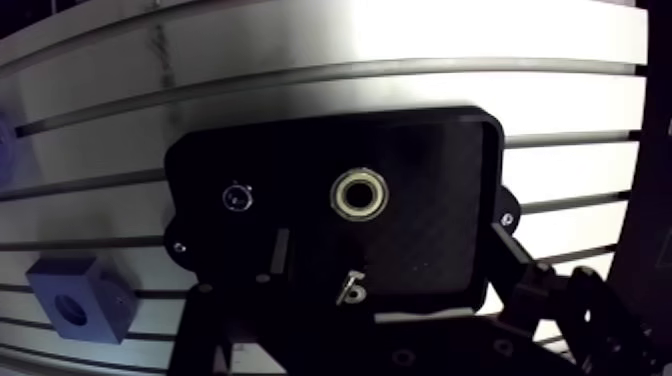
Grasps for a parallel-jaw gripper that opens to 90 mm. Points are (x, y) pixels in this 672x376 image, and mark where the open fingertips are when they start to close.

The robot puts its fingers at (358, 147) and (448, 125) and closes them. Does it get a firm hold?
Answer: No

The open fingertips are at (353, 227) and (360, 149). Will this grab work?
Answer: Yes

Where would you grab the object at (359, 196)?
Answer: [[313, 202], [401, 178]]

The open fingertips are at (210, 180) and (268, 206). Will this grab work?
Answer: Yes

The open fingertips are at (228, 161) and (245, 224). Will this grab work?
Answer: Yes

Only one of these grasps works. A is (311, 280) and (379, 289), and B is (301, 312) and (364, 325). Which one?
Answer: A

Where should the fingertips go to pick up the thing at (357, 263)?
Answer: [[318, 268], [376, 285]]

